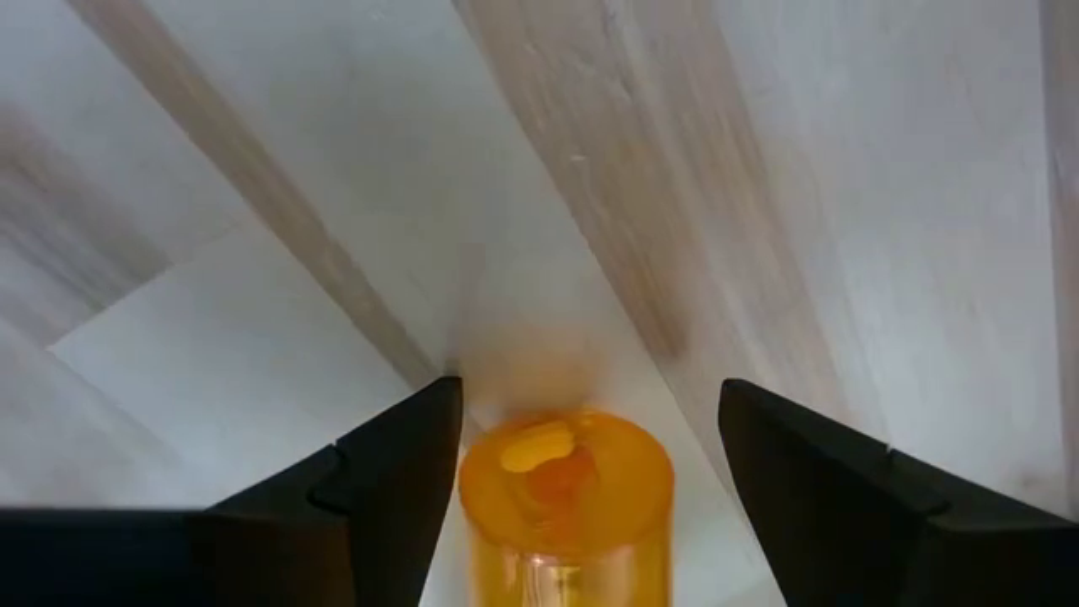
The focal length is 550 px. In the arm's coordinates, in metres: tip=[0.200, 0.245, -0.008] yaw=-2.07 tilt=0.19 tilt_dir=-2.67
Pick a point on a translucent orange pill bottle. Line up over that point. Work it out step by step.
Translucent orange pill bottle: pixel (565, 481)
Spot straight below the gripper: (591, 398)
Error right in the image ≈ -0.009 m
Error up in the image ≈ -0.005 m
Image right, in the arm's axes = (cos(yaw), sin(yaw)) = (cos(-2.07), sin(-2.07)) = (-0.479, -0.878)
Image up, in the arm's axes = (-sin(yaw), cos(yaw)) = (0.878, -0.479)
Move = error right × image right + error up × image up = -0.009 × (-0.479, -0.878) + (-0.005) × (0.878, -0.479) = (0.000, 0.010) m
Goal = tip + move = (0.200, 0.245) + (0.000, 0.010) = (0.200, 0.255) m
Length of the move = √(0.000² + 0.010²) = 0.010 m
Lined up already (within 0.02 m)? 0.010 < 0.02, so yes
